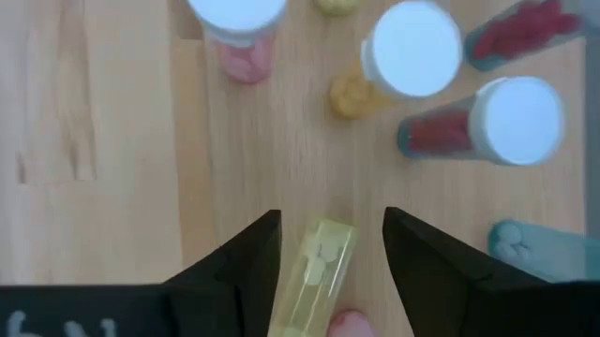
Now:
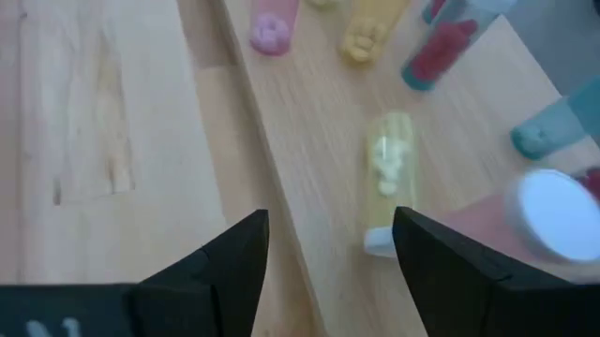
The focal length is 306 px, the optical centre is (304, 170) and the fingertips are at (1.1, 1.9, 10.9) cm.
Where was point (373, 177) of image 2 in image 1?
[301, 265]
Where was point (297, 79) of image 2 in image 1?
[266, 118]
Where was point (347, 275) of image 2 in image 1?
out of view
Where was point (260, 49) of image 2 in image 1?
[228, 74]
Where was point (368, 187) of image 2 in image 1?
[293, 275]
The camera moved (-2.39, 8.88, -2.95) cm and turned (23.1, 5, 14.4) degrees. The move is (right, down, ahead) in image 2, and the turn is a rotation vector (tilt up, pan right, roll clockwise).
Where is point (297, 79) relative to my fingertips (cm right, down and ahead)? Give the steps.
In image 1: (266, 118)
Lens distortion: small
With the camera's turn undone = (266, 118) rotated by (-23.1, -5, -14.4) degrees = (241, 257)
Disparity in y = 257 - 79 = 178 px
Pixels from centre = 257 - 170 = 87 px
Depth = (focal length * move down - pixels from centre * move ahead) / disparity = (306 * 8.88 - 87 * (-2.95)) / 178 = (2717.28 - (-256.65)) / 178 = 2973.93 / 178 = 16.7 cm
Right of the camera = (x - centre x) * depth / focal length = (297 - 304) * 16.7 / 306 = -0.4 cm
Down from the camera = (y - centre y) * depth / focal length = (79 - 170) * 16.7 / 306 = -5.0 cm
From the fingertips = (right, down, depth) - fingertips = (-0.4, -5.0, 16.7) - (1.1, 1.9, 10.9) = (-1.5, -6.9, 5.8) cm
Between the fingers? no
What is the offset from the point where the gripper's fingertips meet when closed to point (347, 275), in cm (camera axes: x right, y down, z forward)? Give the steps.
In image 1: out of view, so can't triangulate
Depth by eye ≈ 12.7 cm
Right of the camera = (x - centre x) * depth / focal length = (347 - 304) * 12.7 / 306 = 1.8 cm
Down from the camera = (y - centre y) * depth / focal length = (275 - 170) * 12.7 / 306 = 4.4 cm
From the fingertips = (right, down, depth) - fingertips = (1.8, 4.4, 12.7) - (1.1, 1.9, 10.9) = (0.7, 2.5, 1.8) cm
Between the fingers? no
